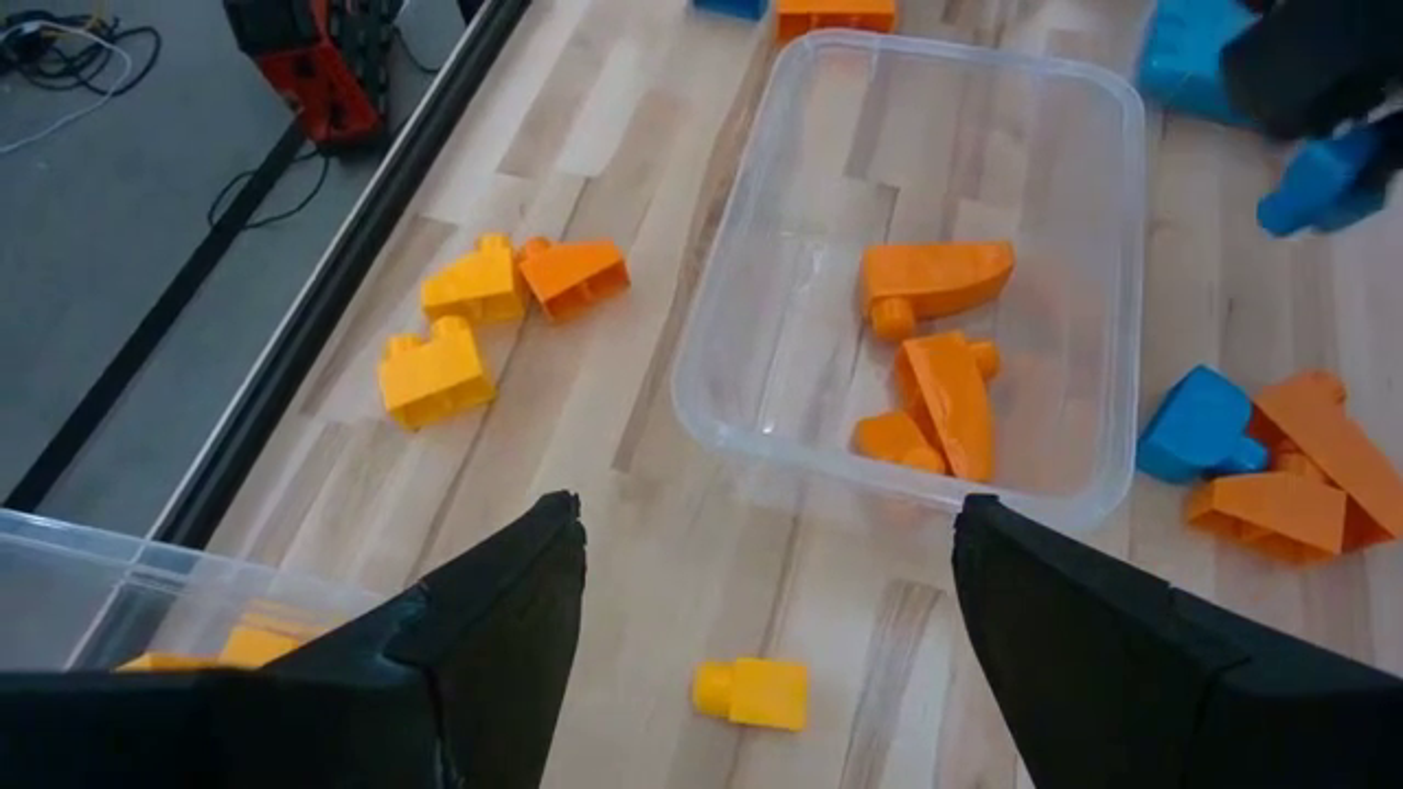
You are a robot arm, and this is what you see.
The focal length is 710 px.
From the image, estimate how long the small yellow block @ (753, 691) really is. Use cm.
5.7 cm
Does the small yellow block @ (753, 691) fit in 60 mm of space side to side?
yes
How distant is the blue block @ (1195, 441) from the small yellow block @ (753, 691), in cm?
28.3 cm
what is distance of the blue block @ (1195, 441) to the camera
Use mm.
395 mm
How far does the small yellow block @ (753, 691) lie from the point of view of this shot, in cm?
35.7 cm
